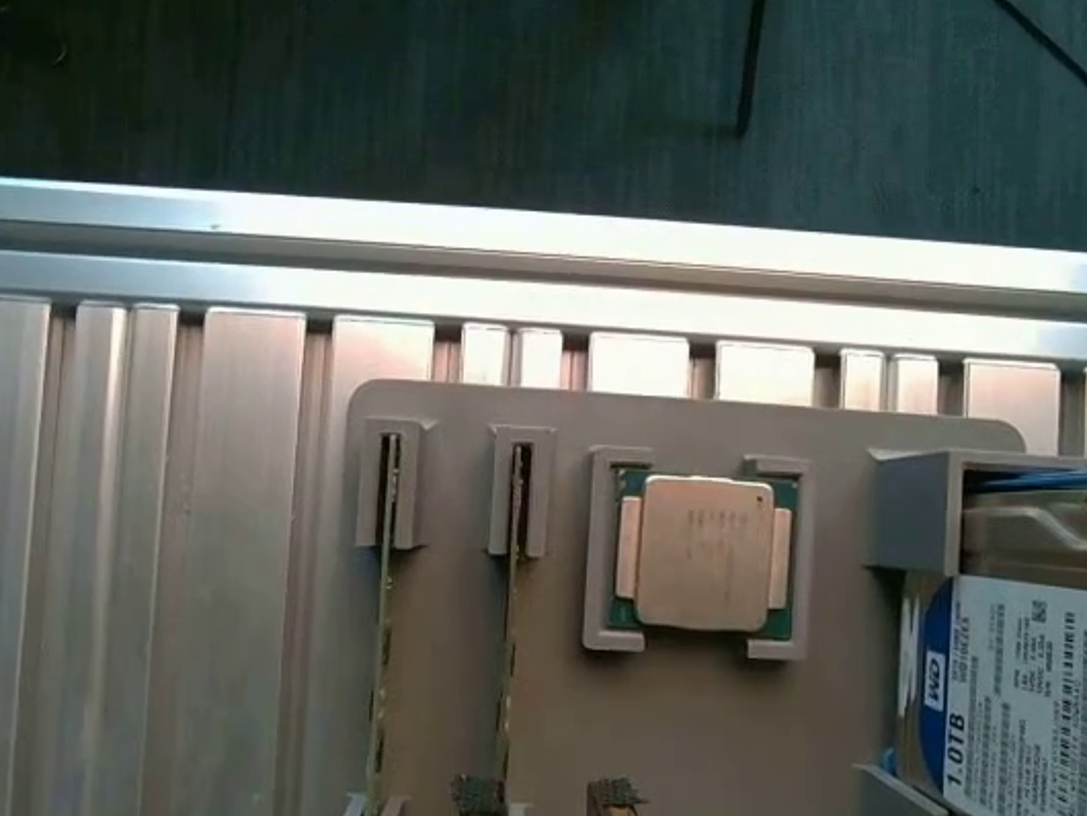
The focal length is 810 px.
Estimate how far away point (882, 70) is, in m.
1.142
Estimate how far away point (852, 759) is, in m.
0.242
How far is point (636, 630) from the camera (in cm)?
23.2
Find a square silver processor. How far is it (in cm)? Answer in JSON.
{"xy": [708, 527], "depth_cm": 22.9}
